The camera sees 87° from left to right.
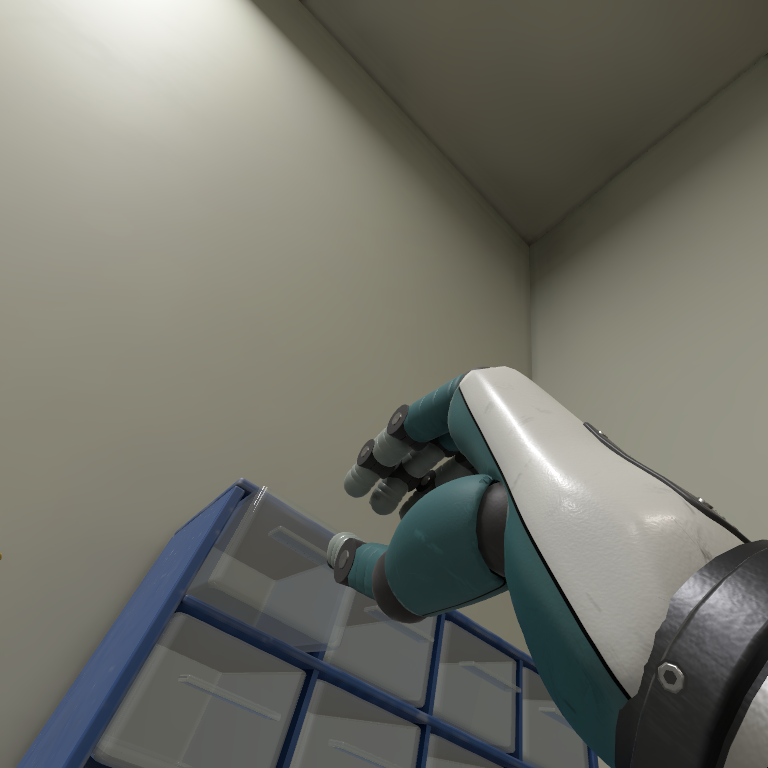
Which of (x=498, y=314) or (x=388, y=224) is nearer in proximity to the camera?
(x=388, y=224)

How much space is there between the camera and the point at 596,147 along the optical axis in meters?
1.427

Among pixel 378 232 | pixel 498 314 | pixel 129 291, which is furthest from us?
pixel 498 314

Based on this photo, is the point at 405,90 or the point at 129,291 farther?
the point at 405,90

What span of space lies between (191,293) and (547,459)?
549 mm

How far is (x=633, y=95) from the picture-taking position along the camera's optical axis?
1.312 m

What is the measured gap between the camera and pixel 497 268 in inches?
52.41

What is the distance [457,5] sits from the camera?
127.6 centimetres

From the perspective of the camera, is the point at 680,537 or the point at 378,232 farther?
the point at 378,232

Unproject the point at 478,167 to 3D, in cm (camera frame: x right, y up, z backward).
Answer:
(37.0, 84.7, -156.2)

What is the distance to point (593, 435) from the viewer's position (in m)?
0.101

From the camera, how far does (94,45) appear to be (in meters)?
0.641

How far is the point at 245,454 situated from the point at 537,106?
156.3 cm

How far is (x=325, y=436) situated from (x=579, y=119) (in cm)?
150.1

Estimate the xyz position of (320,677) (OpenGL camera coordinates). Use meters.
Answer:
(-0.041, -0.191, -0.260)

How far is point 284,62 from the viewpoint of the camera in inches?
41.62

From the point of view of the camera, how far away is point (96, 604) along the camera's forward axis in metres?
0.330

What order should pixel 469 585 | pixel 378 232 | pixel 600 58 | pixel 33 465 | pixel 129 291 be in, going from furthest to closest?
pixel 600 58
pixel 378 232
pixel 129 291
pixel 33 465
pixel 469 585

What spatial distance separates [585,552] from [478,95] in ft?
5.683

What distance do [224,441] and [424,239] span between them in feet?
2.690

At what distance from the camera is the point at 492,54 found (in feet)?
4.372

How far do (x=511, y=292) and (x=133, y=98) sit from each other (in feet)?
3.499

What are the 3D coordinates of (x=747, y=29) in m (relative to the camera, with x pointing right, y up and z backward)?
(1.054, 1.028, -1.157)
